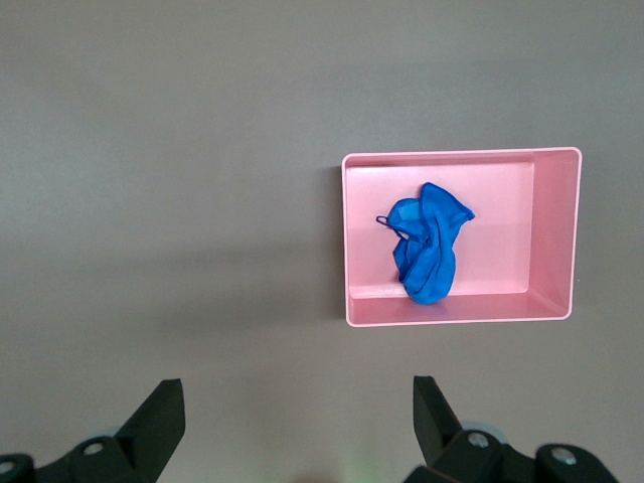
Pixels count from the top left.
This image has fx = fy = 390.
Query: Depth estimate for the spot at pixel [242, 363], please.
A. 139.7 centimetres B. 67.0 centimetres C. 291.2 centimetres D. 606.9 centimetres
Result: B.
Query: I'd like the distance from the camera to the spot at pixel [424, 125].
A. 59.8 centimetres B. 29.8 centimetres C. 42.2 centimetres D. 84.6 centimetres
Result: A.
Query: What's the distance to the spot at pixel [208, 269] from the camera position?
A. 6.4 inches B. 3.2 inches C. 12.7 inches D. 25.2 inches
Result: D.
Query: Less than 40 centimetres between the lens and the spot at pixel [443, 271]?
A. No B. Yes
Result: A.
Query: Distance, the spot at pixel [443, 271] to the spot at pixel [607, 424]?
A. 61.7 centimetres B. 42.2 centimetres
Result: B.
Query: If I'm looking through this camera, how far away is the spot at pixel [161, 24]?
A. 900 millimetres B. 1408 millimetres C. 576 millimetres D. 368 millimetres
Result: C.
